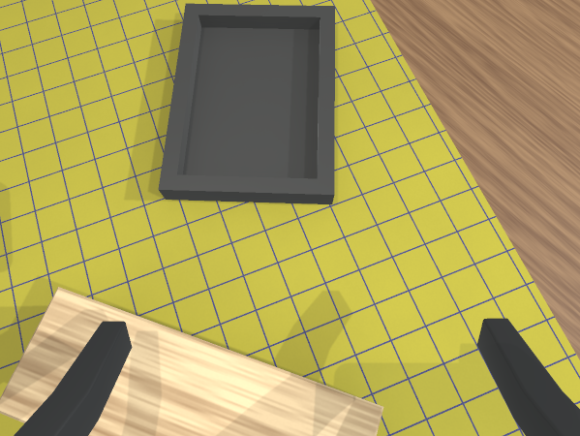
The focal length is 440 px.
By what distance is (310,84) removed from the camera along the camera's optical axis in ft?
0.676

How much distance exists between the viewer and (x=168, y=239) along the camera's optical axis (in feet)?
0.604

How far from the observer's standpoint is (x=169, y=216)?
188 millimetres

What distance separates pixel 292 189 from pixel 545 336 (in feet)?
0.375

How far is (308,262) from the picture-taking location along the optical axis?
18.0cm

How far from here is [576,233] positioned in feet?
0.602

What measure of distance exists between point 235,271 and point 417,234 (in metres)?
0.078

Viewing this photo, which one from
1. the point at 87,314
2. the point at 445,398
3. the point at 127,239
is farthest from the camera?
the point at 127,239

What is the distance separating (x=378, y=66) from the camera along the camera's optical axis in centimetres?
21.3

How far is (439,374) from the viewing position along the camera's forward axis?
0.542ft

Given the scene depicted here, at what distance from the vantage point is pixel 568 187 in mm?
191

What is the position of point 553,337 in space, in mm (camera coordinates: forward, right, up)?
(169, 102, -46)

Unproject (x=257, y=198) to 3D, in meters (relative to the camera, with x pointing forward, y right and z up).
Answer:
(0.185, -0.014, 0.008)

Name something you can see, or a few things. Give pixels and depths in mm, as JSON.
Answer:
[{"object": "tray", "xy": [253, 106], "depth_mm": 202}, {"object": "block", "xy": [187, 393], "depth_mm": 129}]

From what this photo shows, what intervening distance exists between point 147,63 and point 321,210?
11.4cm

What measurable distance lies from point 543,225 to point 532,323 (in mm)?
42

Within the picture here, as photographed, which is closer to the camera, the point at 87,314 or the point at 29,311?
the point at 87,314
